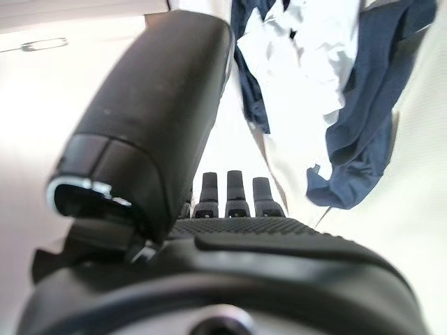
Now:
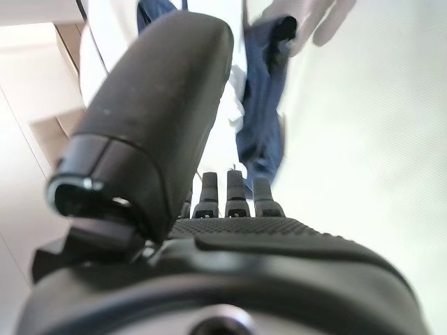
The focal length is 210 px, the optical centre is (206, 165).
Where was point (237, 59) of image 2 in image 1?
[348, 45]
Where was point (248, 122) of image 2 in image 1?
[348, 117]
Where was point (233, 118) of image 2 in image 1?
[328, 112]
